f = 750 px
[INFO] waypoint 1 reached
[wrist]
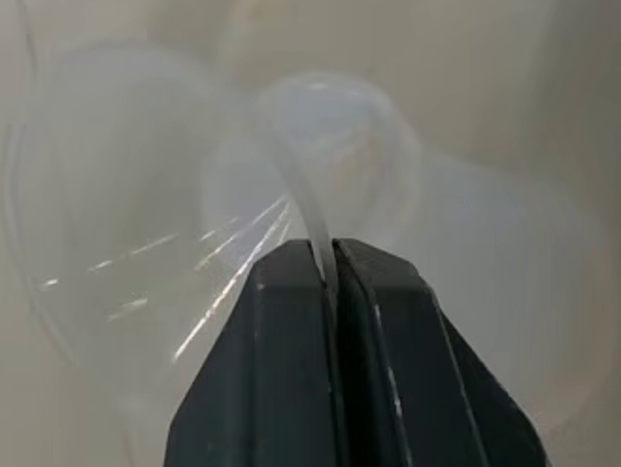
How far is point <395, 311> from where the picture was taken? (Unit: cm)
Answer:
Roughly 7 cm.
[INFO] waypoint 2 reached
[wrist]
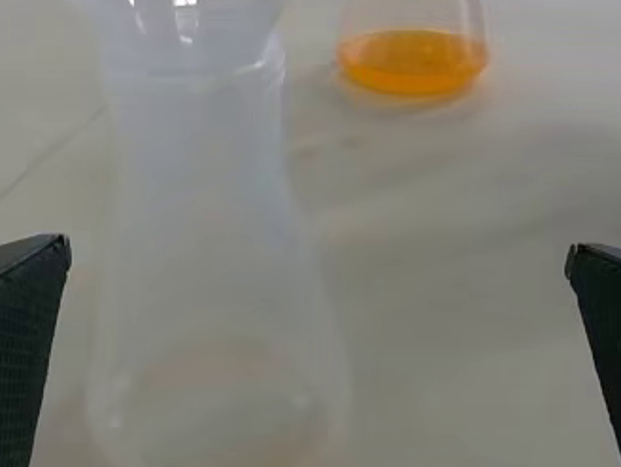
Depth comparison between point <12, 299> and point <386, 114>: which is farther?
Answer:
Point <386, 114>.
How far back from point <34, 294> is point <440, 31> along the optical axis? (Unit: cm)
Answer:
Roughly 33 cm.
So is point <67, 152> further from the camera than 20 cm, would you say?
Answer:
Yep.
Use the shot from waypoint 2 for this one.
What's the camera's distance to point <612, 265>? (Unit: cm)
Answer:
Roughly 9 cm.
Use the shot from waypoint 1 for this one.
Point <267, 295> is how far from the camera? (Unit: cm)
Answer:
Roughly 8 cm.
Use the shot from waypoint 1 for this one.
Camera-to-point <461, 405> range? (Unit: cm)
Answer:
Roughly 7 cm.
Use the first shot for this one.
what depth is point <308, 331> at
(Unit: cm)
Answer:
Roughly 7 cm.
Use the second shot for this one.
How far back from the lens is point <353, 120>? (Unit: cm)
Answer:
Roughly 44 cm.
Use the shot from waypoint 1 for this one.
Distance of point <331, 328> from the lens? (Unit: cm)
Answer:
Roughly 7 cm.
